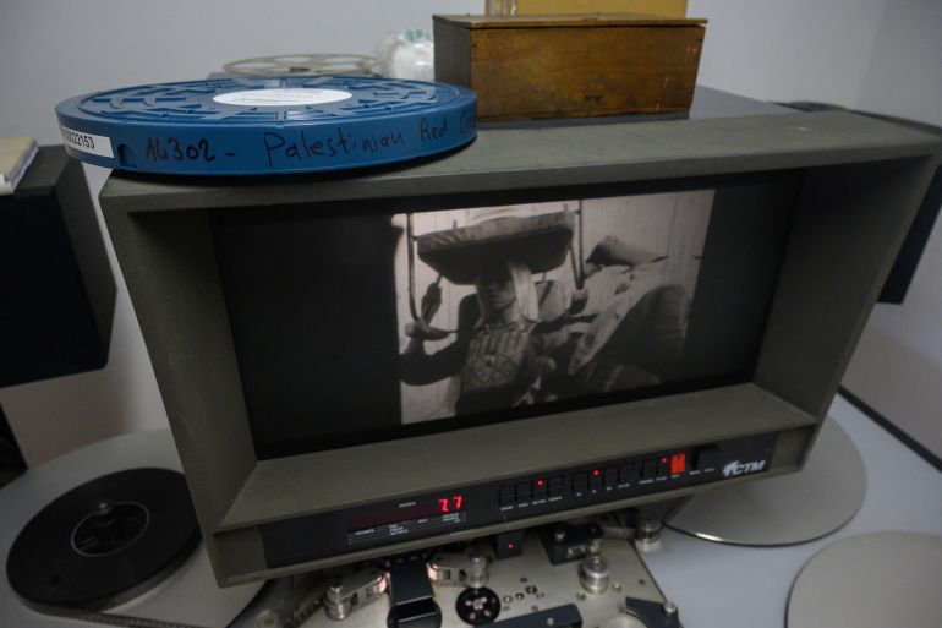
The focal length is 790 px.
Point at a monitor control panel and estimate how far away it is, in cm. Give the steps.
Pixel: (510, 498)
Edges: (264, 546), (771, 451)
Size in pixels = sqrt((771 - 264)^2 + (546 - 451)^2) = 516 px
Actual size ≈ 43.8 cm
Distance = focal length * actual size / size in pixels = 790 * 43.8 / 516 = 67.1 cm
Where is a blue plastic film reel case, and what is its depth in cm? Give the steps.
Pixel: (266, 124)
Edges: (60, 127), (475, 116)
Size in pixels = sqrt((475 - 60)^2 + (127 - 116)^2) = 415 px
Actual size ≈ 25.2 cm
Distance = focal length * actual size / size in pixels = 790 * 25.2 / 415 = 48.0 cm
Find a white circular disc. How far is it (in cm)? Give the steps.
Pixel: (783, 500)
Edges: (675, 529), (864, 470)
Size in pixels = sqrt((864 - 675)^2 + (529 - 470)^2) = 198 px
Actual size ≈ 20.3 cm
Distance = focal length * actual size / size in pixels = 790 * 20.3 / 198 = 81.0 cm
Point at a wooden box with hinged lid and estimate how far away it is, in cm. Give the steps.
Pixel: (571, 64)
Edges: (437, 61), (696, 66)
Size in pixels = sqrt((696 - 437)^2 + (66 - 61)^2) = 259 px
Actual size ≈ 20.5 cm
Distance = focal length * actual size / size in pixels = 790 * 20.5 / 259 = 62.5 cm
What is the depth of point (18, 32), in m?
0.837
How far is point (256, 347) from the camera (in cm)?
61.0
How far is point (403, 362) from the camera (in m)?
0.649
